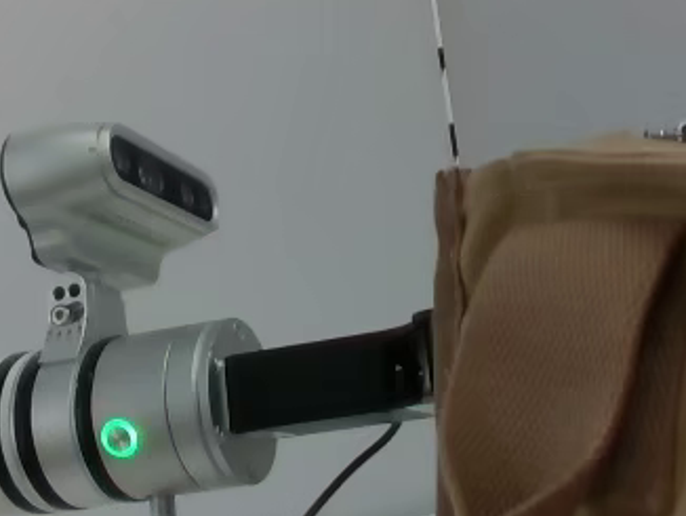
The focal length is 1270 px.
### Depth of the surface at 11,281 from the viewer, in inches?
33.7 in

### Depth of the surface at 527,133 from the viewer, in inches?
35.4 in

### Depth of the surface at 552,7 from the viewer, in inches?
33.9 in

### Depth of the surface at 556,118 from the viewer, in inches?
34.2 in

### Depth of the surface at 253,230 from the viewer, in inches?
36.2 in

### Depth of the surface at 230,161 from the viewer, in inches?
36.0 in

